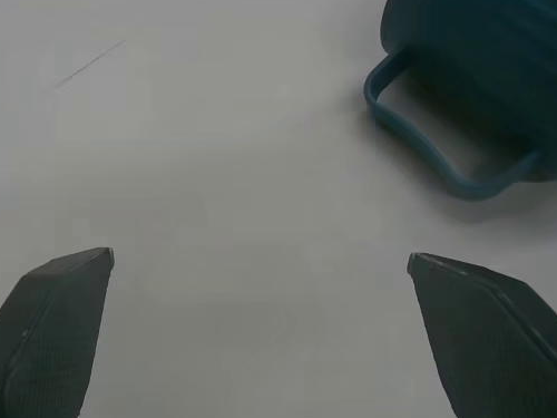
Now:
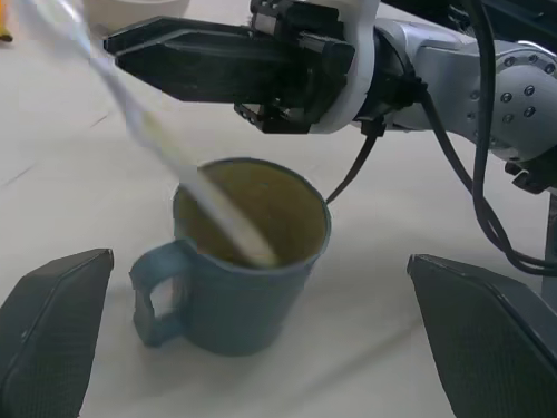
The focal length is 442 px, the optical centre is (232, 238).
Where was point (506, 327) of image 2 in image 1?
on the gripper
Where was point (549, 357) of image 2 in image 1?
on the gripper
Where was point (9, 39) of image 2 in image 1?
out of view
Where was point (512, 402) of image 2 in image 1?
on the gripper
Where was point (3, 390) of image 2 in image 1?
on the gripper
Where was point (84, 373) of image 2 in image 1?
on the gripper
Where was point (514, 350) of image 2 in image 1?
on the gripper
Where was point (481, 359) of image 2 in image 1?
on the gripper
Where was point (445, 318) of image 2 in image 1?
on the gripper
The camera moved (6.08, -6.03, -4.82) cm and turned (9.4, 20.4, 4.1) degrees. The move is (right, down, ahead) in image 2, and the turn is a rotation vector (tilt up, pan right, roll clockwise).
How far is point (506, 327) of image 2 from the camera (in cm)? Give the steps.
Match in image 1: it moves with the camera, so can't triangulate
Depth ≈ 6.8 cm
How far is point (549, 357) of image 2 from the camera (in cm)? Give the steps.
Match in image 1: it moves with the camera, so can't triangulate
Depth ≈ 6.0 cm
